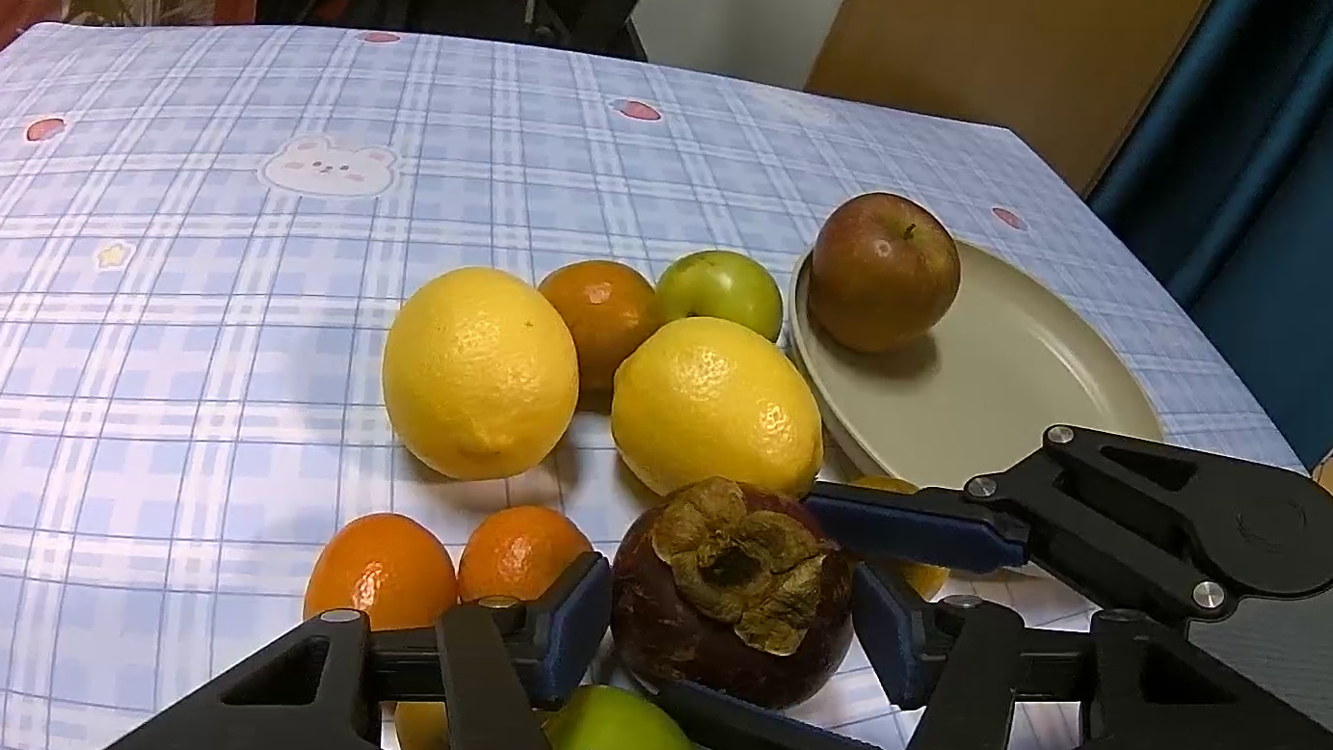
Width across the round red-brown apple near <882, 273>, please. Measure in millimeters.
Around 65 millimeters.
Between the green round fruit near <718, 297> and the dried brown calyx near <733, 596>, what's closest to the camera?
The dried brown calyx.
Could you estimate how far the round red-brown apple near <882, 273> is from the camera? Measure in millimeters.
Around 261 millimeters.
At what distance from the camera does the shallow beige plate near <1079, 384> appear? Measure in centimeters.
Around 33.2 centimeters.
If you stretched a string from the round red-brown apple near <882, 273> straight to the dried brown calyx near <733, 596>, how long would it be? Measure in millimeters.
Around 160 millimeters.
